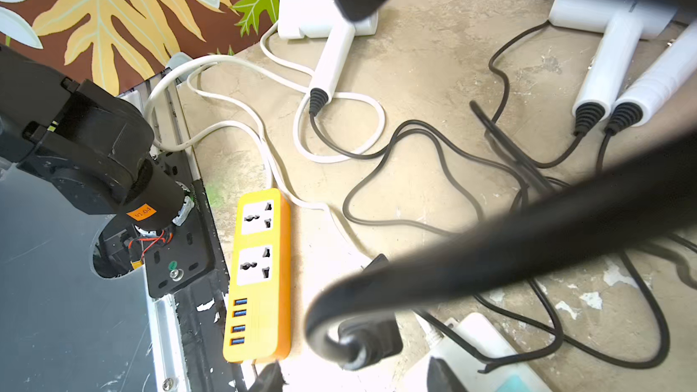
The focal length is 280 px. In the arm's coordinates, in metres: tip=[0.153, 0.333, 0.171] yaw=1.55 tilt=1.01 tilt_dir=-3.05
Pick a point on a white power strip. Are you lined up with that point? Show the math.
White power strip: at (509, 385)
Where the gripper would land if lowered straight down: (387, 388)
Error right in the picture: about 0.086 m
Error up in the picture: about 0.002 m
Picture right, in the arm's axes = (cos(yaw), sin(yaw)) = (cos(1.55), sin(1.55)) = (0.021, 1.000)
Picture up, in the arm's axes = (-sin(yaw), cos(yaw)) = (-1.000, 0.021)
Move = error right * picture right + error up * picture up = 0.086 * (0.021, 1.000) + 0.002 * (-1.000, 0.021) = (0.000, 0.086) m
Goal = tip + move = (0.153, 0.333) + (0.000, 0.086) = (0.153, 0.419) m
Length of the move = sqrt(0.000^2 + 0.086^2) = 0.086 m
Lined up (within 0.02 m)? 0.086 >= 0.02, so no
